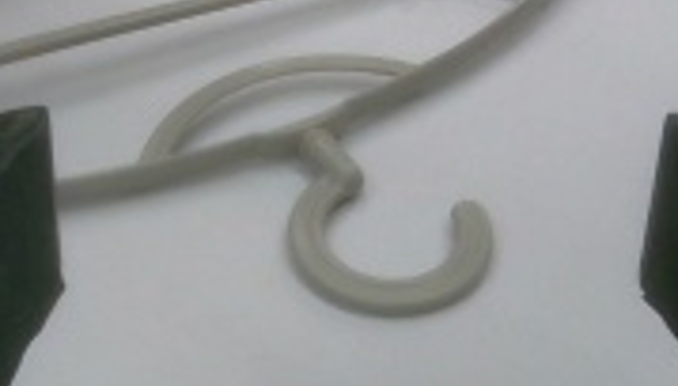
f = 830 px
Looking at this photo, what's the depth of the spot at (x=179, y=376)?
around 9.2 inches
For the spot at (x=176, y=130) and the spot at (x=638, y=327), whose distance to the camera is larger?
the spot at (x=176, y=130)
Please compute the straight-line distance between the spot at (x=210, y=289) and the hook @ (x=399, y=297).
around 2.3 inches
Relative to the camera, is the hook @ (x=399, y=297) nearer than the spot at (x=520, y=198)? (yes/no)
yes
